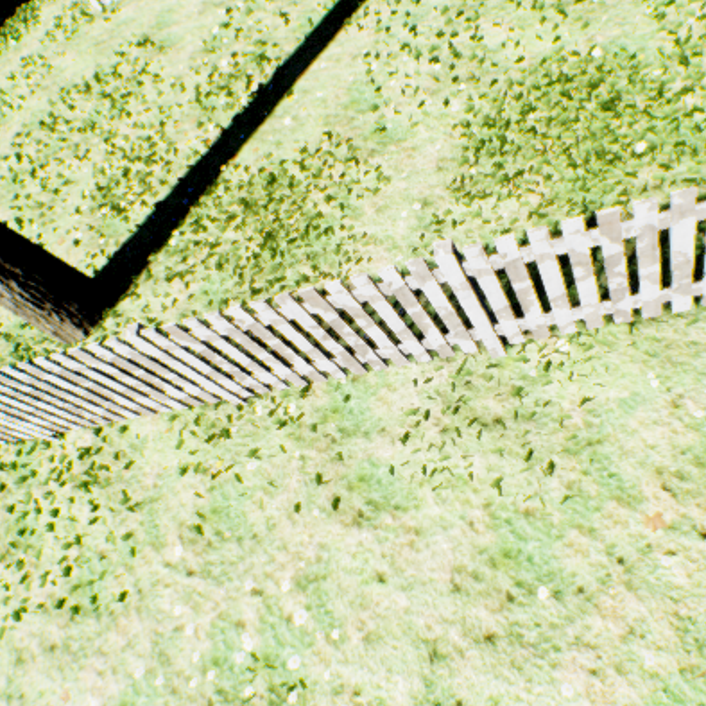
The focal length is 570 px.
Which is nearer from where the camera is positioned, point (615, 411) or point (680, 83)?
point (615, 411)

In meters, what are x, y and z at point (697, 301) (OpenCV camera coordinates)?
(2.50, -0.36, 3.92)

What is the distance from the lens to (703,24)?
503 centimetres

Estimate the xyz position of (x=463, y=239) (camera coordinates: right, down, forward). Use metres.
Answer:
(1.04, -1.04, 5.28)

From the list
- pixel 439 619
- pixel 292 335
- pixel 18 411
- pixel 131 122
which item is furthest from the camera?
pixel 131 122

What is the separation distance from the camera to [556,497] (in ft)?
12.6

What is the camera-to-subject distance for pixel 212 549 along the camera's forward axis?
16.4ft

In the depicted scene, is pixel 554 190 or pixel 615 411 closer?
pixel 615 411

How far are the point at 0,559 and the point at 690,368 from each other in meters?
6.64

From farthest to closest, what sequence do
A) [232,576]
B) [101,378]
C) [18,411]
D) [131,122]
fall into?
[131,122]
[18,411]
[101,378]
[232,576]

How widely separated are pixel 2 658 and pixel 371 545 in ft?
12.5

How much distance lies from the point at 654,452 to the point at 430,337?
1765mm

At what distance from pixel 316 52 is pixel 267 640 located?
23.4ft

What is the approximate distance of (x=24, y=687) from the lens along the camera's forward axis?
527 centimetres

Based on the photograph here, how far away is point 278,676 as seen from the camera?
4.21 meters

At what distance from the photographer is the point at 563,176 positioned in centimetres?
505

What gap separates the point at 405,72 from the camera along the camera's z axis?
6.82 meters

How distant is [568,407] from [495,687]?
194 cm

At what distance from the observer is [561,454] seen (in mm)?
3953

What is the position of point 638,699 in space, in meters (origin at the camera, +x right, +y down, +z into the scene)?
(1.66, 2.02, 3.11)

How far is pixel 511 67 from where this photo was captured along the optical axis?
6.03 m

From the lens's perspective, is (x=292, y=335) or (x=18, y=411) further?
(x=18, y=411)

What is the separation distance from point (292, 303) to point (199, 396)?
190 cm
